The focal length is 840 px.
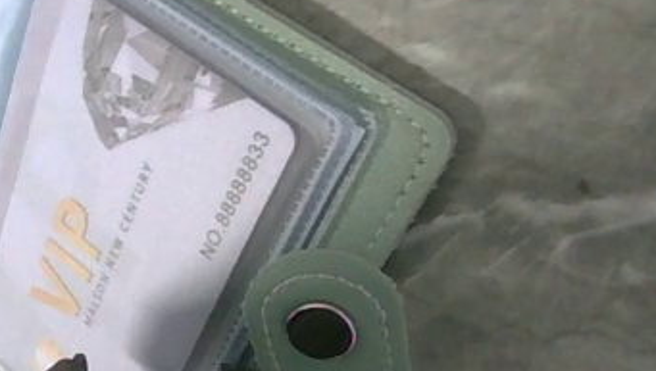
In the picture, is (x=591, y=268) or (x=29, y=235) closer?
(x=591, y=268)

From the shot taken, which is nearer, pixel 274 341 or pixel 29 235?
pixel 274 341

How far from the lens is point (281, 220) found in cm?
13.1

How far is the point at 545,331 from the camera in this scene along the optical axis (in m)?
0.13

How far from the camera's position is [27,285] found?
0.16 metres

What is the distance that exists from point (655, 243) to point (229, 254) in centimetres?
6.1

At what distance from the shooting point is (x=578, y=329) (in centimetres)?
12.5

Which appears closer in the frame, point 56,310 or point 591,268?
point 591,268

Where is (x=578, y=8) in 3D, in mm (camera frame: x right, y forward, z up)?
(31, 116, 22)

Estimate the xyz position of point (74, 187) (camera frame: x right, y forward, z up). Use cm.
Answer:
(-4.7, 14.8, 0.0)

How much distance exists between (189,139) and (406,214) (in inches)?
1.44

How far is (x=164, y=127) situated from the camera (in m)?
0.14

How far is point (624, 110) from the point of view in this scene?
4.56 inches

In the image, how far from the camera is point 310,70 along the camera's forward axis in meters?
0.13

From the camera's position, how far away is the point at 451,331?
0.13m

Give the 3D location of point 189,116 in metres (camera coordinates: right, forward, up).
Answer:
(-0.023, 0.135, 0.011)

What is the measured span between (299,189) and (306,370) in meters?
0.03

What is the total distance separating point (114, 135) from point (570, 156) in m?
0.07

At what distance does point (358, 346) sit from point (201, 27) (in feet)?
0.18

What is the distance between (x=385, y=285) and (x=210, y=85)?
41 millimetres

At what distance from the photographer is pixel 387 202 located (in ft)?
0.43
